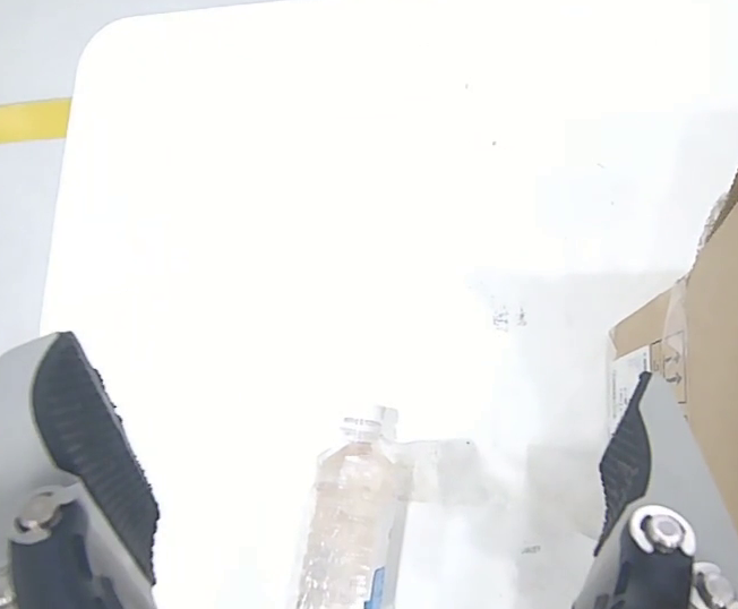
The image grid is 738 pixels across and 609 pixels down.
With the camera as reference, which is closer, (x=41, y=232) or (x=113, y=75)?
(x=113, y=75)

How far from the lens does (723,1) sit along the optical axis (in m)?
0.421

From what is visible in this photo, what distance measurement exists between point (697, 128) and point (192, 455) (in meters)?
0.465

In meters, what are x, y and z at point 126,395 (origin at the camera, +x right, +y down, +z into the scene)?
(-0.207, 0.077, 0.449)

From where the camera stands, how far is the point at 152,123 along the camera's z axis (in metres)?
0.495

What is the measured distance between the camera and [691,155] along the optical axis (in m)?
0.403

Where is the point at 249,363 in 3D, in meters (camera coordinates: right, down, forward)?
(-0.097, 0.048, 0.435)

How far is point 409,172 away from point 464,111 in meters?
0.066

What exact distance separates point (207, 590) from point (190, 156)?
1.198ft

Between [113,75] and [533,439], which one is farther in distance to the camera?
[113,75]

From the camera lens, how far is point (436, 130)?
444 millimetres

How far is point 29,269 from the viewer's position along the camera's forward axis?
1.216 meters

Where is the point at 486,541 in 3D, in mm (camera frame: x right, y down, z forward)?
(85, 172, 377)

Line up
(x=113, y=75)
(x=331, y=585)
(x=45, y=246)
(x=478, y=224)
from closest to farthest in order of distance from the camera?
(x=331, y=585), (x=478, y=224), (x=113, y=75), (x=45, y=246)

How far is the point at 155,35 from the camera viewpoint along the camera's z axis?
1.684ft

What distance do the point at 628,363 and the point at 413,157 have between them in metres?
0.229

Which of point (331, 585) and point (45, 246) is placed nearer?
point (331, 585)

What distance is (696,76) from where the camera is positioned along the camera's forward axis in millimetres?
414

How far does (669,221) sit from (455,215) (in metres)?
0.156

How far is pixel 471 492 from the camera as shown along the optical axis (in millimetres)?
385

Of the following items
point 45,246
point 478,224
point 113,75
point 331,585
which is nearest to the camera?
point 331,585

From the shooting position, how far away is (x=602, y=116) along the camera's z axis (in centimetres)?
42.2

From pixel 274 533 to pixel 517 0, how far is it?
470 mm
